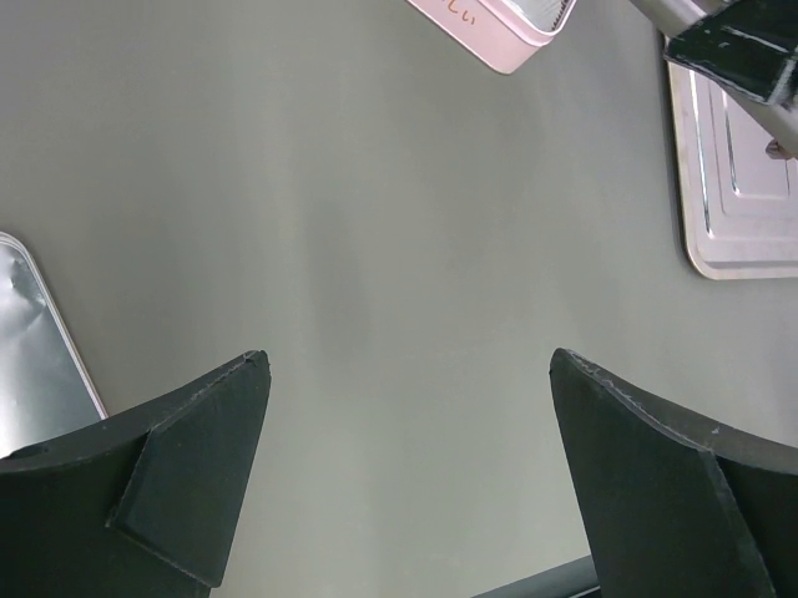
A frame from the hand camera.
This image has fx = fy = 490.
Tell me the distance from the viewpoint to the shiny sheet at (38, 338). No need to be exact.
About 27 cm from the camera.

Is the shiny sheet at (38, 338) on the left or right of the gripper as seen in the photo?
The answer is left.

